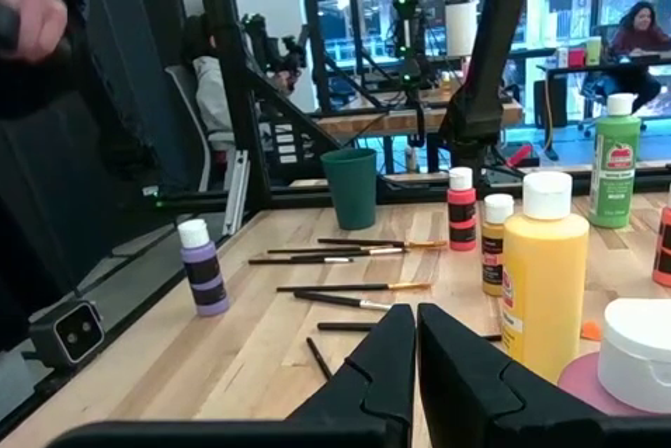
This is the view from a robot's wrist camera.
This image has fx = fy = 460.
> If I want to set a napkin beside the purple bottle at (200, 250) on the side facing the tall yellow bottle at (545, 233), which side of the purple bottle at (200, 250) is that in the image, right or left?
Right.
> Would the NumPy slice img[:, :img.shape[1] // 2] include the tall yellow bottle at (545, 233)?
No.
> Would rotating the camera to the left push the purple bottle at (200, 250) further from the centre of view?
No.
